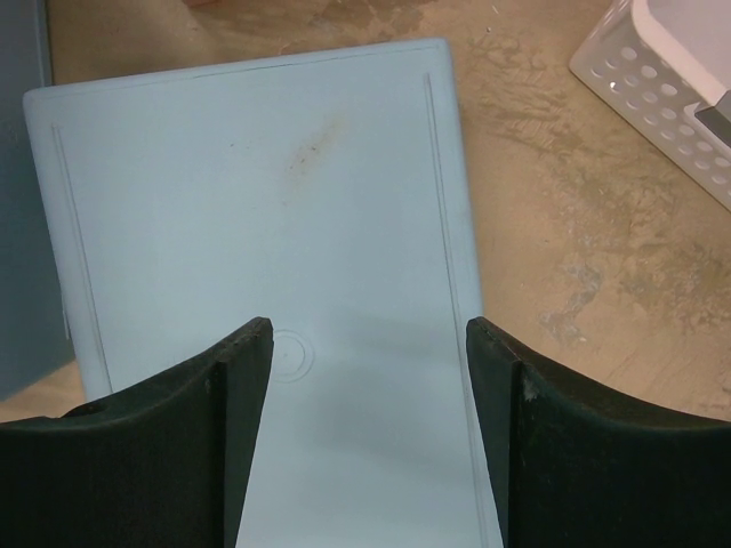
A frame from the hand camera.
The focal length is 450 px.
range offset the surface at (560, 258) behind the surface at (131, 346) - 9 centimetres.
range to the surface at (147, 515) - 7 centimetres.
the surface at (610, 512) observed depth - 6 centimetres.
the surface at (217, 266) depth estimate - 20 centimetres.
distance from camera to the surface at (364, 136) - 20 centimetres.
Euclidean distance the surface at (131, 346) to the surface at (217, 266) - 5 centimetres.
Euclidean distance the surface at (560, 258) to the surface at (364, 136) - 17 centimetres.
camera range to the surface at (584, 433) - 7 centimetres.
